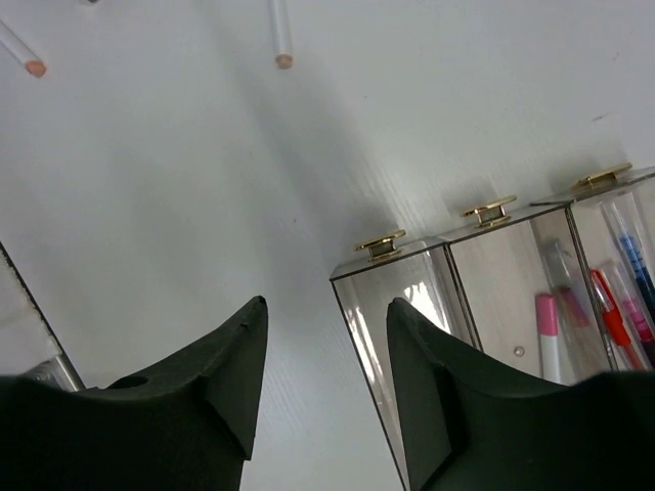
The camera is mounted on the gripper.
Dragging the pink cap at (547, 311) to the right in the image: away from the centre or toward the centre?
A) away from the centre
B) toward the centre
A
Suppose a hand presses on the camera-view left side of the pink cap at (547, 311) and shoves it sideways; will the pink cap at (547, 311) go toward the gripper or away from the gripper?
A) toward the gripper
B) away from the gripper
B
